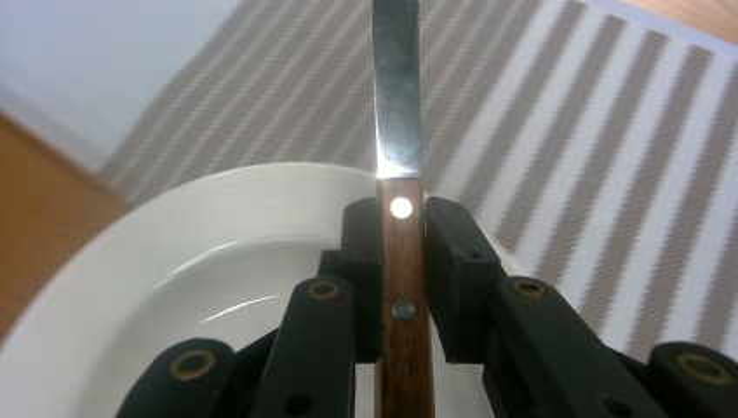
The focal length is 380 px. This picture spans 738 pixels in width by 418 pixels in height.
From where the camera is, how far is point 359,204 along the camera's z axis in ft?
0.335

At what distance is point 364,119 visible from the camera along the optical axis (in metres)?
0.193

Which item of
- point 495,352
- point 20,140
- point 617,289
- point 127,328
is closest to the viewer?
point 495,352

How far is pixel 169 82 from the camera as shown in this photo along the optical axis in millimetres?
203

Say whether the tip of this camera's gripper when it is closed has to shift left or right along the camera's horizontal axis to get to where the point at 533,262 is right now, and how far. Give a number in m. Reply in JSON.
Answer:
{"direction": "right", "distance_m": 0.065}

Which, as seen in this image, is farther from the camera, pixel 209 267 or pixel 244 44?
pixel 244 44

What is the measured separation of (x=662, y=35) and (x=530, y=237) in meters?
0.141

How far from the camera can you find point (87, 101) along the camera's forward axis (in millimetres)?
201

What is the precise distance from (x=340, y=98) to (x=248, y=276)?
10.1cm

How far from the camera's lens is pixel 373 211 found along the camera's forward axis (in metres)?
0.096

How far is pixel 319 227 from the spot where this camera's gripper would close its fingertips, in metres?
0.044

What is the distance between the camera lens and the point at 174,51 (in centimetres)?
20.9

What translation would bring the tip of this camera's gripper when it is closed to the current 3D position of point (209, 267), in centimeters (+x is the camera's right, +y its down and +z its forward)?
(-7.1, 1.6, 3.5)

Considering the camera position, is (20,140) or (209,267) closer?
(209,267)

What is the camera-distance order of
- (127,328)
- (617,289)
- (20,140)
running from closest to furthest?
(127,328) < (617,289) < (20,140)

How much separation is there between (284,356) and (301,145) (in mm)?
146

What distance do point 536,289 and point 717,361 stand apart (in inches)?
1.05

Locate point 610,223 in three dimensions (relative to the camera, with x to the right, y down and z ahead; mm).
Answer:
(111, 7, 172)

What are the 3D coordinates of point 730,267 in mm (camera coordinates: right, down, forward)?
(159, 26, 166)

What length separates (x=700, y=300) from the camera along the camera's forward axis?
162mm

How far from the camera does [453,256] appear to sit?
75 mm

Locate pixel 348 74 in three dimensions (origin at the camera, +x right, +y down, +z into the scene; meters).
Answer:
(-0.010, -0.072, 0.201)

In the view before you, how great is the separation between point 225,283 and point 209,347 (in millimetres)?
97

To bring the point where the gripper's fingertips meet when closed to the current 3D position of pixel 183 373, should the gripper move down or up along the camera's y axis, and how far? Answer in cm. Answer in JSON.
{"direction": "down", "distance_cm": 1.8}

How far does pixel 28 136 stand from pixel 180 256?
0.404 ft

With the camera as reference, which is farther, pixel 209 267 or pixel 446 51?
pixel 446 51

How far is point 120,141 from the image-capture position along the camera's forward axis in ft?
0.632
